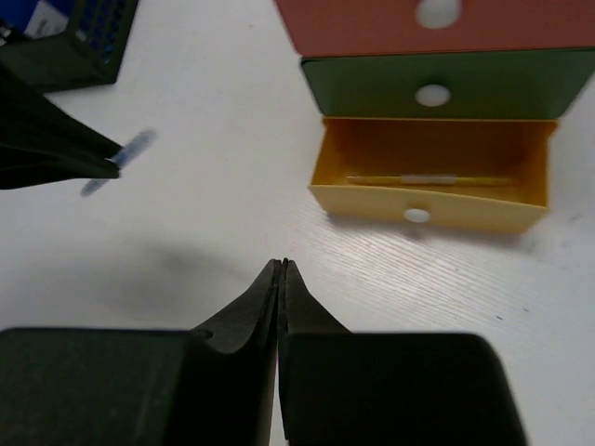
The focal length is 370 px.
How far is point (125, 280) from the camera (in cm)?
42.4
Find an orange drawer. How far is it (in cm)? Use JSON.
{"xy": [323, 27], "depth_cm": 22.6}
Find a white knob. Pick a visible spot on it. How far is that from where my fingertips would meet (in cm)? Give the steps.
Where the fingertips would meet: at (282, 269), depth ≈ 14.9 cm
White knob: at (437, 14), depth ≈ 19.4 cm
Ahead = object depth - fingertip depth = 19.4 - 14.9 = 4.5 cm
Right of the fingertips ≈ 8.2 cm
Down from the fingertips ≈ -13.2 cm
Straight-line distance = √(ahead² + right² + down²) = √(4.5² + 8.2² + (-13.2)²) = 16.2 cm
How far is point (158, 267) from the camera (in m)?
0.416
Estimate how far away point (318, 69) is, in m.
0.265
